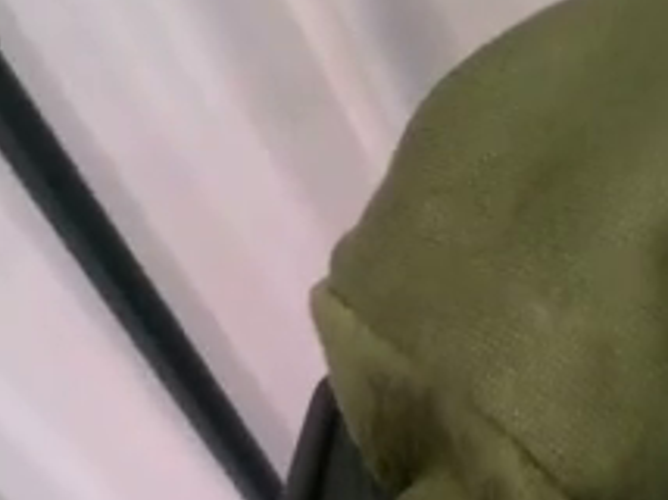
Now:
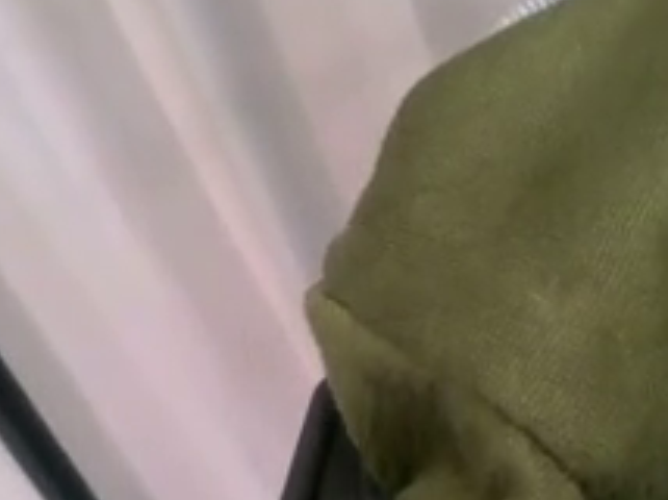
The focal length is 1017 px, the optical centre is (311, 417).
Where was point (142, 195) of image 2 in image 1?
[284, 127]
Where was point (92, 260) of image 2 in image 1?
[234, 196]
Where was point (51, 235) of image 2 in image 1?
[194, 172]
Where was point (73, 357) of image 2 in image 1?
[216, 295]
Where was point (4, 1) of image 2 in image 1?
out of view
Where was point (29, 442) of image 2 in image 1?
[192, 375]
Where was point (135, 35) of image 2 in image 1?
out of view
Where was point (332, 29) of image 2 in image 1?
out of view
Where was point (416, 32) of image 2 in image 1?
out of view
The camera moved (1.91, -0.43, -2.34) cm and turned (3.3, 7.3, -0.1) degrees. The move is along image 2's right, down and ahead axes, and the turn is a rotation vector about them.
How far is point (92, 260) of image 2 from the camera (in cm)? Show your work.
In image 1: (234, 196)
Lens distortion: small
With the camera's turn undone = (234, 196) rotated by (-3.3, -7.3, 0.1) degrees = (104, 253)
Parallax in x = 104 - 92 = 12 px
Pixels from centre = 104 - 311 = -207 px
Depth = (focal length * move right - pixels from centre * move ahead) / parallax = (1017 * 1.91 - (-207) * (-2.34)) / 12 = (1942.47 - 484.38) / 12 = 1458.09 / 12 = 121.5 cm
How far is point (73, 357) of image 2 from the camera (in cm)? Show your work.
In image 1: (216, 295)
Lens distortion: small
With the camera's turn undone = (216, 295) rotated by (-3.3, -7.3, 0.1) degrees = (84, 352)
Parallax in x = 84 - 73 = 11 px
Pixels from centre = 84 - 311 = -227 px
Depth = (focal length * move right - pixels from centre * move ahead) / parallax = (1017 * 1.91 - (-227) * (-2.34)) / 11 = (1942.47 - 531.18) / 11 = 1411.29 / 11 = 128.3 cm
